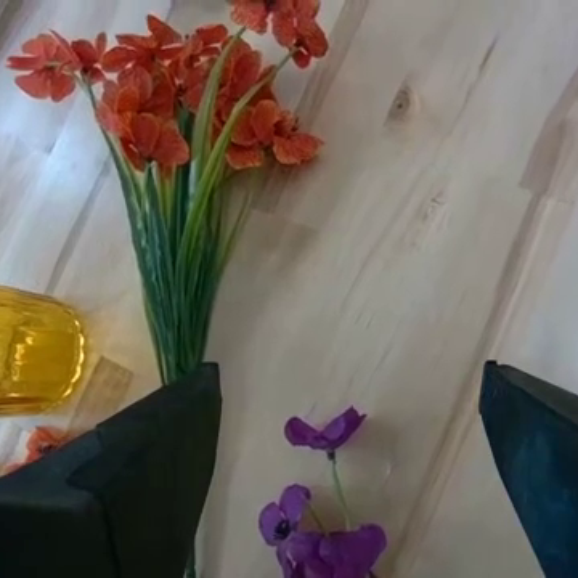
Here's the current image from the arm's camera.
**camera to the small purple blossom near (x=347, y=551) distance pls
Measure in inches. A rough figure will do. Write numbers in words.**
seven inches

